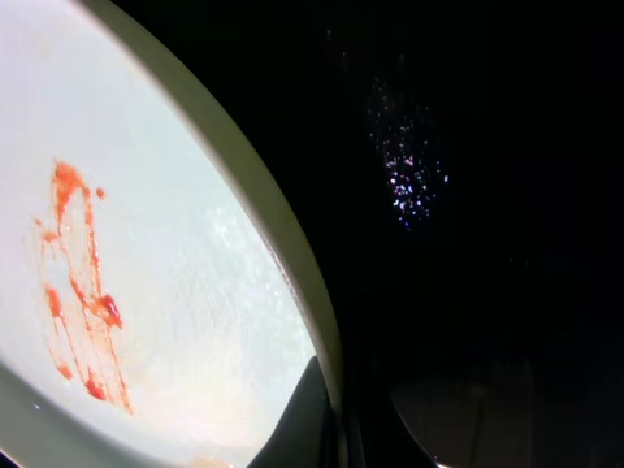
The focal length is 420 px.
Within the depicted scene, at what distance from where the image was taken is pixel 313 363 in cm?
8.7

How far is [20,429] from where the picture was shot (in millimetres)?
181

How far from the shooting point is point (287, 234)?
8.5 cm

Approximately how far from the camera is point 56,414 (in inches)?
7.08

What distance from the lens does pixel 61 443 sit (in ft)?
0.593

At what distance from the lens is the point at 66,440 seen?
180 mm

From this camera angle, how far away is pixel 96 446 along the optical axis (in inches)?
6.96

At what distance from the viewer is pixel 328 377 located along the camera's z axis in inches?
3.26

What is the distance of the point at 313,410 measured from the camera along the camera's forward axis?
6.9 cm
